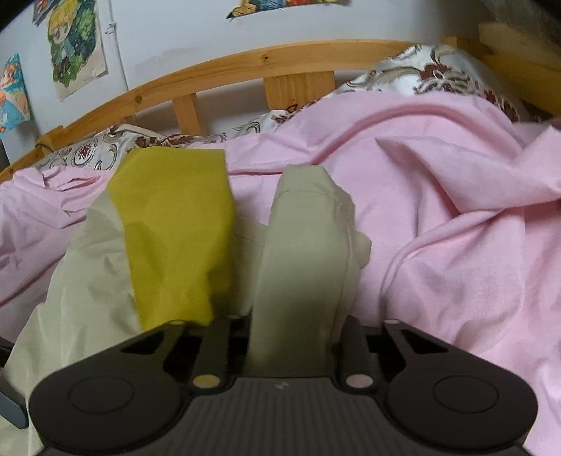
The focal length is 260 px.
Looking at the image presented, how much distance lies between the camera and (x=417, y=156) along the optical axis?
0.526 feet

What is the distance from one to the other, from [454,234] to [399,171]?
6.4 centimetres

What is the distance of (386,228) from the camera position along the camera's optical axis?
0.561ft

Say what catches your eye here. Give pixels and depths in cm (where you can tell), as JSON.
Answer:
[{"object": "wooden bed rail", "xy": [245, 67], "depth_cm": 36.8}, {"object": "yellow panel", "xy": [175, 239]}, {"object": "pink sheet", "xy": [438, 196], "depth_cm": 15.5}]

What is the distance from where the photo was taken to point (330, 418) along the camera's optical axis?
1.76 inches

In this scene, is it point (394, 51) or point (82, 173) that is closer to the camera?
point (394, 51)

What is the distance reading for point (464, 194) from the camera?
136mm

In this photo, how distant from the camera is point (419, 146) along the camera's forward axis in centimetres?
15.8

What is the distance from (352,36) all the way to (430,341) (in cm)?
50.4

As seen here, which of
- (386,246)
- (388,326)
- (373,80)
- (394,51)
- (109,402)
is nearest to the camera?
(109,402)

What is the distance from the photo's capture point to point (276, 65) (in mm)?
361

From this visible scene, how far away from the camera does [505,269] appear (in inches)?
4.19

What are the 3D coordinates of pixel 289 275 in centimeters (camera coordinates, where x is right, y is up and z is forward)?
(0.1, -1.1, 9.3)

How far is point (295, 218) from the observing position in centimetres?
10.2

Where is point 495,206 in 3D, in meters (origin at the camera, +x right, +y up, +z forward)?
(0.132, 0.025, 0.122)

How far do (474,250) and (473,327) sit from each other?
0.05m

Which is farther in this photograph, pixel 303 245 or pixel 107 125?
pixel 107 125

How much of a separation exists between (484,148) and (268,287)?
0.599 feet
